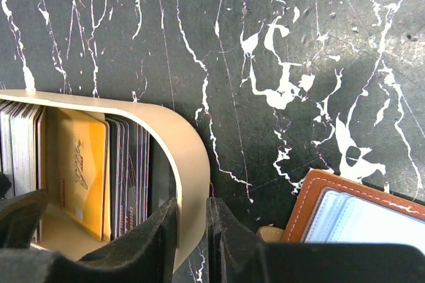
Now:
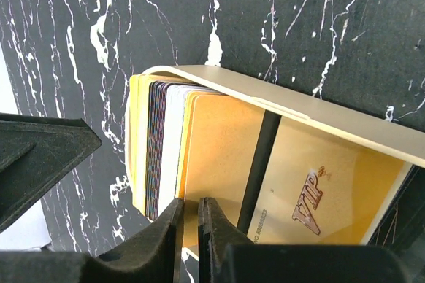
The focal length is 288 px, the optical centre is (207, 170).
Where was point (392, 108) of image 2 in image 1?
[134, 92]
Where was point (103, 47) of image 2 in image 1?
out of view
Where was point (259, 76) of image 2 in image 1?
[60, 91]
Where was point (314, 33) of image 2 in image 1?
[81, 54]
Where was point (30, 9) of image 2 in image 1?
out of view
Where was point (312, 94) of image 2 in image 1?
[93, 95]
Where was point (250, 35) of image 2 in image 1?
[47, 62]
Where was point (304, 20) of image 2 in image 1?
[73, 46]
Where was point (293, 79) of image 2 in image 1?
[80, 87]
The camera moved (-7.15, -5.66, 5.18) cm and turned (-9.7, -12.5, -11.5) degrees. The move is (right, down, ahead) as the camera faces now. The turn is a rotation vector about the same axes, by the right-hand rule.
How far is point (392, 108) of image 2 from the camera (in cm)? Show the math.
Match in image 1: (134, 92)
Lens distortion: small
With the camera's turn undone = (134, 92) rotated by (9.7, 12.5, 11.5) degrees = (218, 32)
Disparity in x = 218 - 392 = -174 px
Pixels from centre = 218 - 207 = 11 px
Depth = (focal length * move right - pixels from centre * move ahead) / disparity = (288 * (-7.15) - 11 * 5.18) / (-174) = (-2059.2 - 56.98) / (-174) = -2116.18 / (-174) = 12.2 cm
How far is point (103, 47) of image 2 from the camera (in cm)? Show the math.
Match in image 1: out of view, so can't triangulate
Depth ~ 24.1 cm
